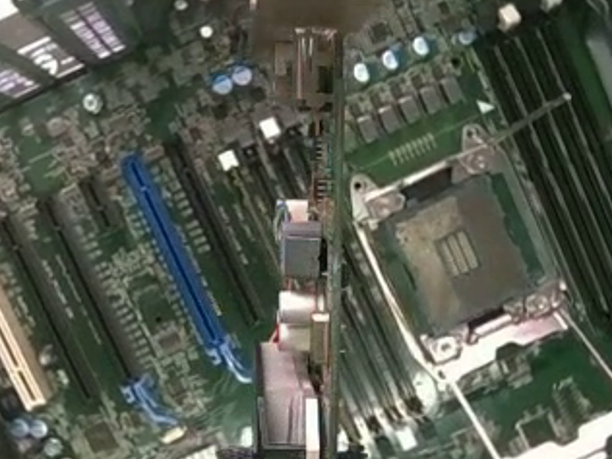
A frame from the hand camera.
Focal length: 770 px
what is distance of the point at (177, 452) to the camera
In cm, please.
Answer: 34.0
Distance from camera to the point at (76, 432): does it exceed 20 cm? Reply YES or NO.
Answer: YES
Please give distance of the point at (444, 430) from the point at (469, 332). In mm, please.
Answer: 47
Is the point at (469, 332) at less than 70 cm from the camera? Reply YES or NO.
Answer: YES
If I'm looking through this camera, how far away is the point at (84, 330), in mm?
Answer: 334
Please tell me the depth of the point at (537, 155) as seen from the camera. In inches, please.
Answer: 13.6
